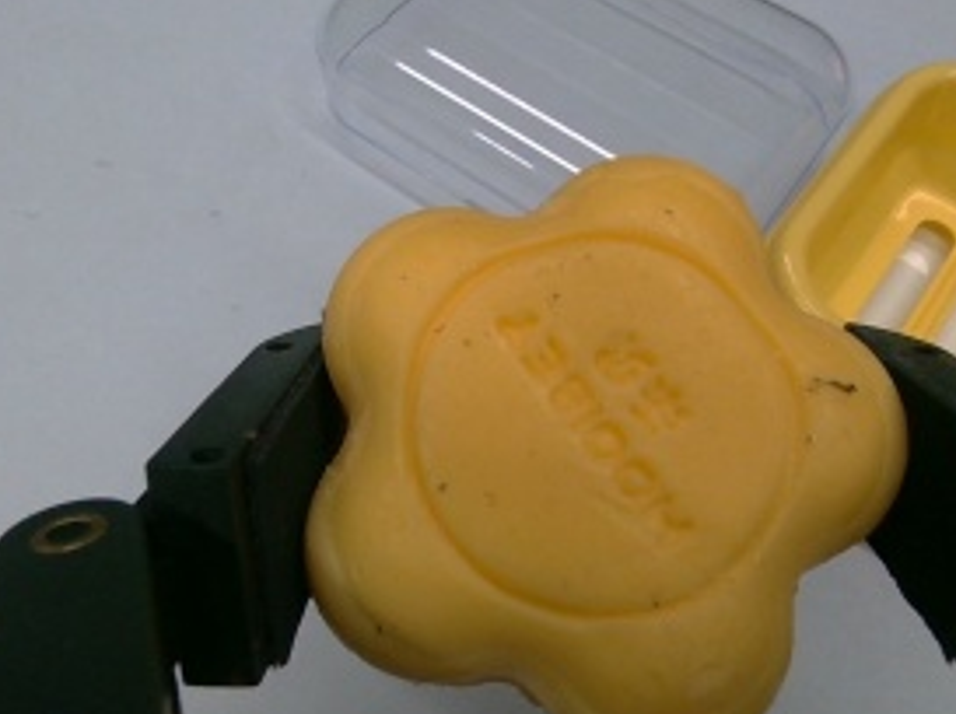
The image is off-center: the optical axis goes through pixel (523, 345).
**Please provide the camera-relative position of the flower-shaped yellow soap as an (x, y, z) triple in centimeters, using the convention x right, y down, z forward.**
(0.9, 0.9, 6.7)

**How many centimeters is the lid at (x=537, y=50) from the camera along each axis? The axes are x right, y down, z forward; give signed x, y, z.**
(0.4, -8.8, 22.7)

